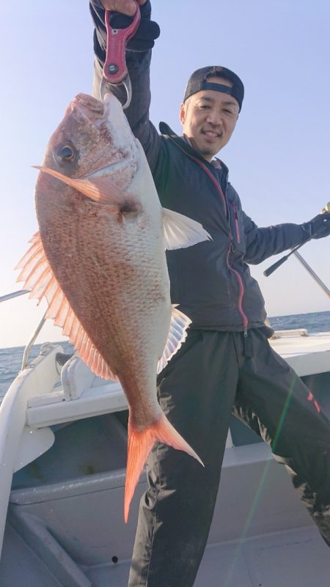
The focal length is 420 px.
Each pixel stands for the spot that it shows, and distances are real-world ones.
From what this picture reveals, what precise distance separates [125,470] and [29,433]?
659mm

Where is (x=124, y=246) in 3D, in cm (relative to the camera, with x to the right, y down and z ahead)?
(-15, -17, 149)

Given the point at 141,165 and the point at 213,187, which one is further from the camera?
the point at 213,187

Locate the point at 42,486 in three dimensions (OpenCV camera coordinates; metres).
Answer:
(-0.80, 1.27, 2.74)

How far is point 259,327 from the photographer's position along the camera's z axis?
7.40 feet

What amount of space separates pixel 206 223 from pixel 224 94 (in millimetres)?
879

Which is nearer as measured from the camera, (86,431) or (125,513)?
(125,513)

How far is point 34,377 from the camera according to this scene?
3420 millimetres

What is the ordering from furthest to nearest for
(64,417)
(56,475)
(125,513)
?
(56,475) > (64,417) > (125,513)

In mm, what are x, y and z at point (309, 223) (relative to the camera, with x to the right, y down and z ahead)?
(1141, -549, 3277)

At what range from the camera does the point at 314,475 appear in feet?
6.77

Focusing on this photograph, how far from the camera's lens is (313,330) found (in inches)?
563

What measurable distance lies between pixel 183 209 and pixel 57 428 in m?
1.94

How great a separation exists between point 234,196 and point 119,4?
1.23 metres

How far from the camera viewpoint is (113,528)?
275 centimetres

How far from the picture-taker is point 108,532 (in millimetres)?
2748

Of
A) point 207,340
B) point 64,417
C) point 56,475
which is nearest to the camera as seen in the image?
point 207,340

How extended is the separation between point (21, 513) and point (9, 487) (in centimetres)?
42

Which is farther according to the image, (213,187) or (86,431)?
(86,431)

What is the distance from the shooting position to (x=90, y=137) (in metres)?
1.54

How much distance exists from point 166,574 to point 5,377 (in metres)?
10.3

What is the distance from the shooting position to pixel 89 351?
1.57 m

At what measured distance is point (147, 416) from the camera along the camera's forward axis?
1.58 meters
